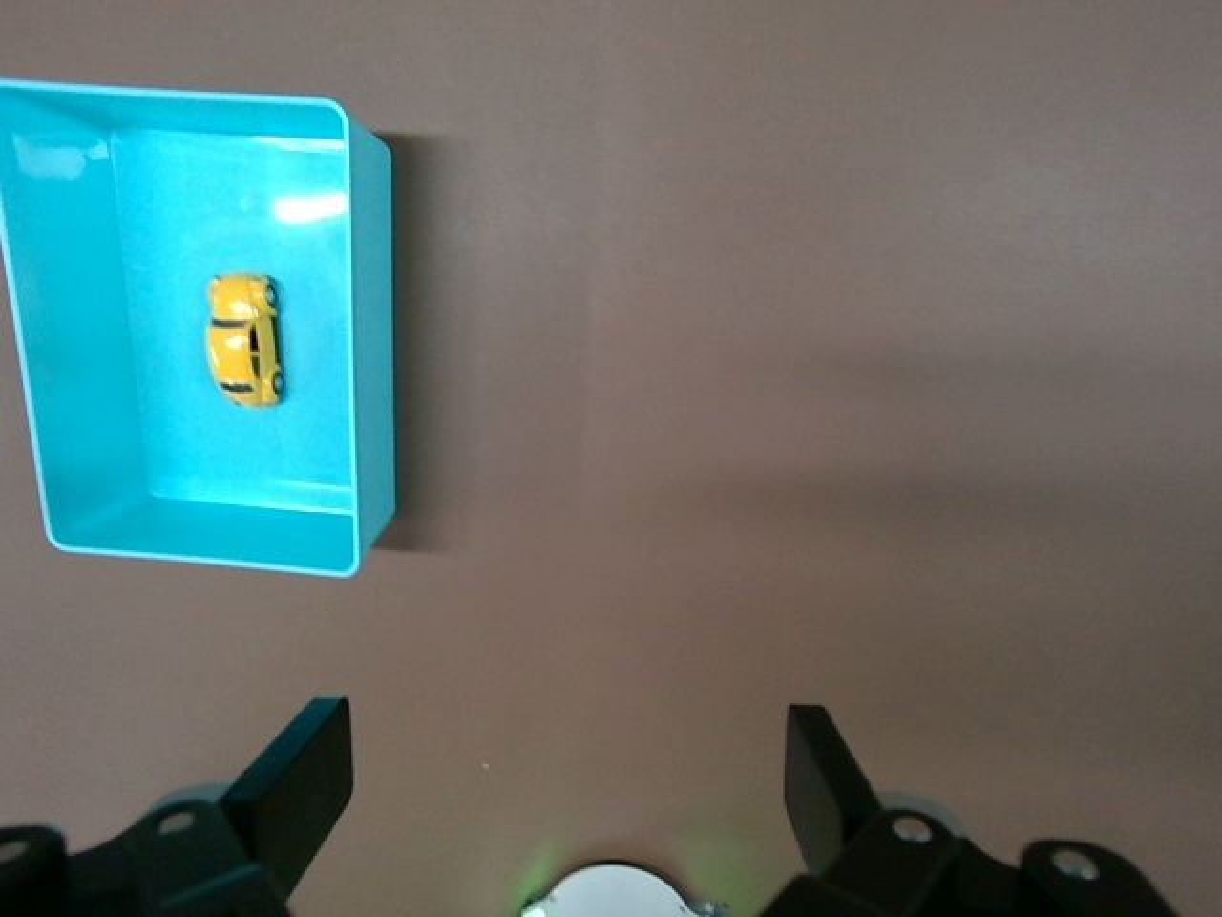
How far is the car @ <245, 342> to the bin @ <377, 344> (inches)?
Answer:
4.2 inches
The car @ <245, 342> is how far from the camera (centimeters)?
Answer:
56.5 centimeters
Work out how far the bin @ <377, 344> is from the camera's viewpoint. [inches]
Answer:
21.7 inches
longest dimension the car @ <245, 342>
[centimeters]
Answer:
10.3 centimeters
